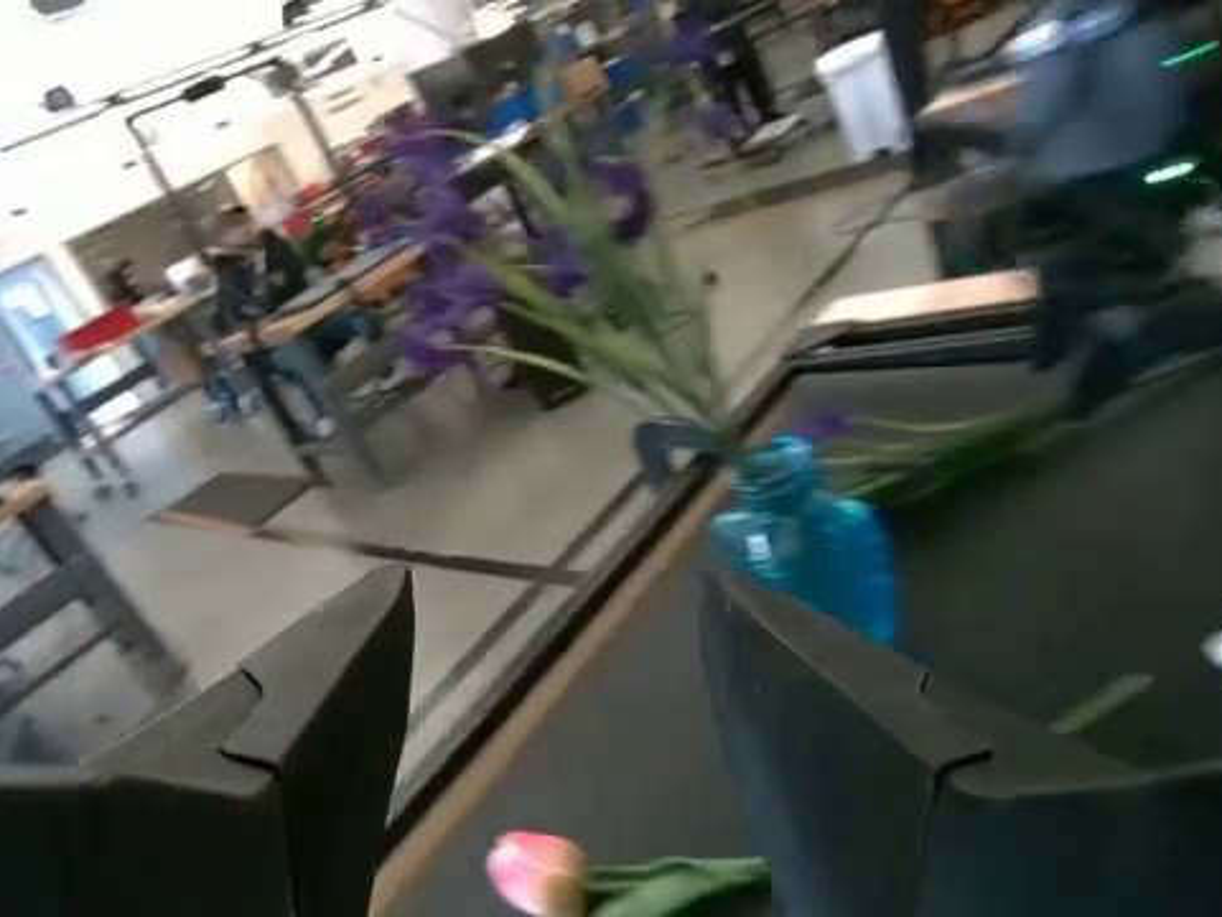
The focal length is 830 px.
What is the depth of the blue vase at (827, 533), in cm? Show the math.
Real size ≈ 9.1 cm
Edges: (736, 489), (889, 564)
Apparent size = sqrt((889 - 736)^2 + (564 - 489)^2) = 170 px
Distance from the camera = focal length * real size / apparent size = 830 * 9.1 / 170 = 44.4 cm
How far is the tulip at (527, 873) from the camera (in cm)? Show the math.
Real size ≈ 5.1 cm
Edges: (487, 873), (584, 873)
Apparent size = 584 - 487 = 97 px
Distance from the camera = focal length * real size / apparent size = 830 * 5.1 / 97 = 43.6 cm
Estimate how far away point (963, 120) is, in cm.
176.9
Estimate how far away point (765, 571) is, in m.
0.44
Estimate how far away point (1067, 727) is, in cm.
37.8
